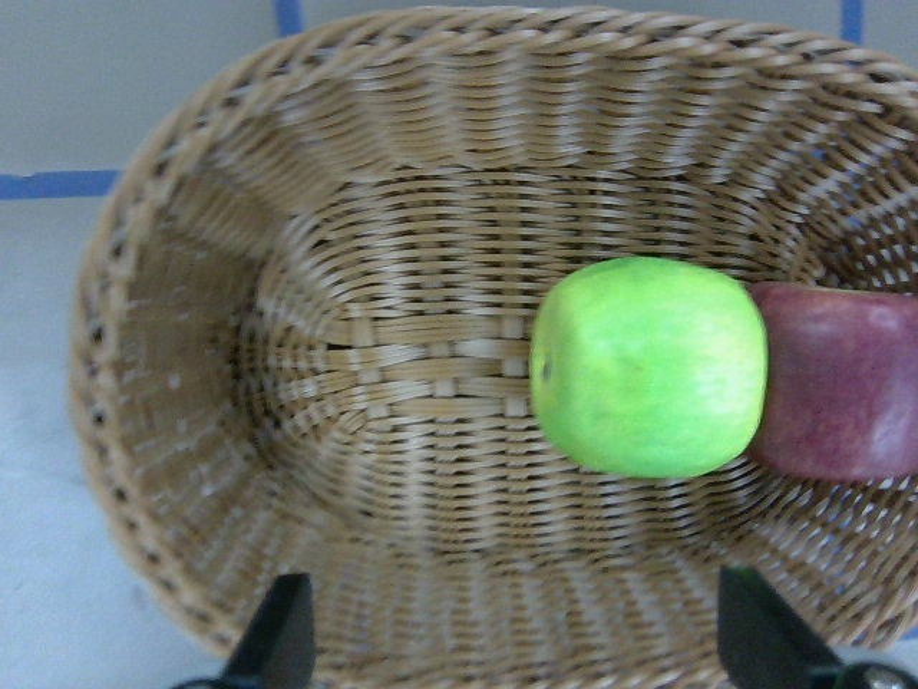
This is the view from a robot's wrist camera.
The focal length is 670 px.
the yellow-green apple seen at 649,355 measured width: 8 cm
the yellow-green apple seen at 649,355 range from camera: 21 cm
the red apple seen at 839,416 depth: 23 cm
